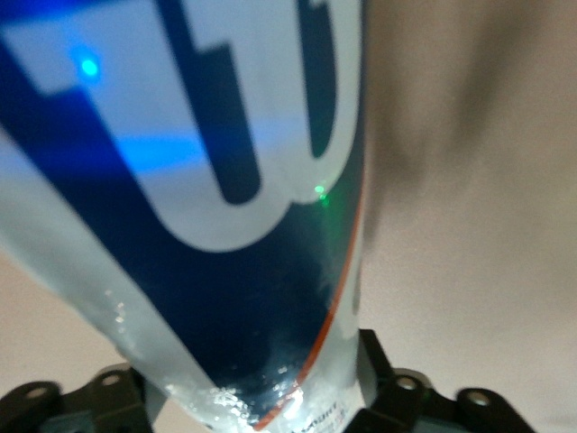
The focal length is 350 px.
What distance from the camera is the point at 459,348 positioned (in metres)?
0.247

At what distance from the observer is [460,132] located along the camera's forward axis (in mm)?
119

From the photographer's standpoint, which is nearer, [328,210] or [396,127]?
[328,210]

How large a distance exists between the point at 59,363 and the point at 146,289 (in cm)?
21.6

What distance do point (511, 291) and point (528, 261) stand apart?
2.8cm

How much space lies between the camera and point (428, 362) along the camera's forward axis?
0.260 m

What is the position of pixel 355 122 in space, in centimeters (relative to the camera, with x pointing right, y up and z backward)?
(1.7, 2.6, -9.4)

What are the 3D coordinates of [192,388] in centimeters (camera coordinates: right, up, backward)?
(-2.7, -4.5, -9.4)

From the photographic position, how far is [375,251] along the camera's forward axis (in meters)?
0.162

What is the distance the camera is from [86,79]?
1.81 inches

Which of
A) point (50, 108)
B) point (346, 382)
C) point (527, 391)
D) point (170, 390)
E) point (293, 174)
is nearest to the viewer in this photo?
point (50, 108)

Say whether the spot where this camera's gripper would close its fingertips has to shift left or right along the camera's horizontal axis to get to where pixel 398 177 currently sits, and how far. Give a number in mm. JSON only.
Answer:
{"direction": "right", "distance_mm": 50}

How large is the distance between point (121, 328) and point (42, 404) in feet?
0.156

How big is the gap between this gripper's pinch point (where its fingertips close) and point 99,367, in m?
0.141

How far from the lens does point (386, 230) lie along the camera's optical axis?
0.152m

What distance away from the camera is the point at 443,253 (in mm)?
166

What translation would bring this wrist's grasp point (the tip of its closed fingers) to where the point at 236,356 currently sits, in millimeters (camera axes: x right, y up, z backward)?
(-3, 29, 80)

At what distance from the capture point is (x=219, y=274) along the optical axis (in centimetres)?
6.8

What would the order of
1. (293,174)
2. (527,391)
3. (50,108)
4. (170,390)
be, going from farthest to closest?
(527,391) → (170,390) → (293,174) → (50,108)

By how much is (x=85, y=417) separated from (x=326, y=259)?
0.277 ft

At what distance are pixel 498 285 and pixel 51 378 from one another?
293 mm

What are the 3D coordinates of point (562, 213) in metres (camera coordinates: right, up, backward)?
(0.118, 0.003, -0.151)

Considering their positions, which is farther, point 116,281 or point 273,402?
point 273,402

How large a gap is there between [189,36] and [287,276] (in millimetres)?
49

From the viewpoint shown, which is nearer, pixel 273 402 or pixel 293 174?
pixel 293 174

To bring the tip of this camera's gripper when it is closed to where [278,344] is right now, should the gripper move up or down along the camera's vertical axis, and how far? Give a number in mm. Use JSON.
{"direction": "up", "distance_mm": 32}

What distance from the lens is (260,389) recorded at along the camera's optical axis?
97mm
